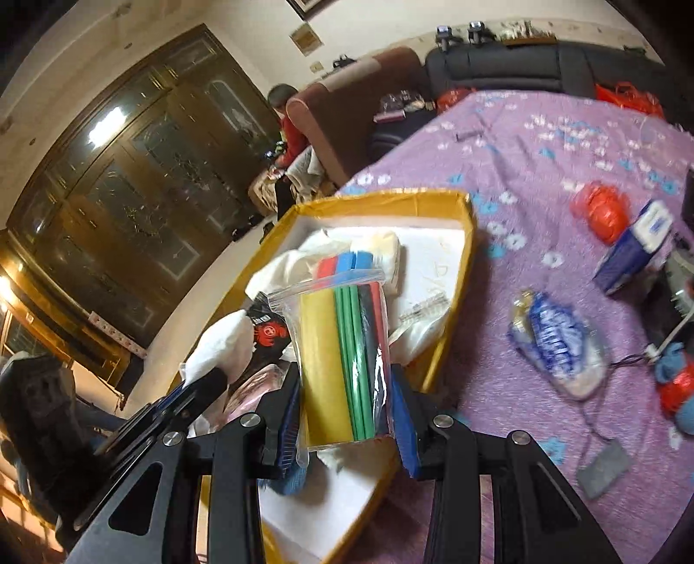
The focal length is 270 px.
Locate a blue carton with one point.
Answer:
(633, 247)

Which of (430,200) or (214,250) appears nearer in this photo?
(430,200)

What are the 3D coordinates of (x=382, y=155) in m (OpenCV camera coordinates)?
(0.215, -0.762, 1.248)

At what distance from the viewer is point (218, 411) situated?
158 millimetres

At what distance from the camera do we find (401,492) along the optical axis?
5.25 inches

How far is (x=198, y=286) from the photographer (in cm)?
269.3

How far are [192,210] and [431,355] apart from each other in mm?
3155

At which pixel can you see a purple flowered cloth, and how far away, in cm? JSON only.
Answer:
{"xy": [541, 173], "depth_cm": 22.2}

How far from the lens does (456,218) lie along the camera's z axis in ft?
0.750

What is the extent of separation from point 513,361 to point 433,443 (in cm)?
11.7

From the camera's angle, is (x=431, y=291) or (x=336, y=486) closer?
(x=336, y=486)

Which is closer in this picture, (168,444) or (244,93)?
(168,444)

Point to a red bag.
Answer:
[600, 208]

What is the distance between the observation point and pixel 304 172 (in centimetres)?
138.5

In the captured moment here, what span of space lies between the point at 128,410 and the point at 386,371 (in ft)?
11.171

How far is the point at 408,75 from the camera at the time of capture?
1.195 m

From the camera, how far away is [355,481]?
14.7 centimetres

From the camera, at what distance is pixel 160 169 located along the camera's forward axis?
213.3cm

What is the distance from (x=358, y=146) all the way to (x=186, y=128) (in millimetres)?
2273

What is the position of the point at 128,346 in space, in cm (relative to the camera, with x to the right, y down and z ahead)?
(-257.2, 56.1, 241.3)
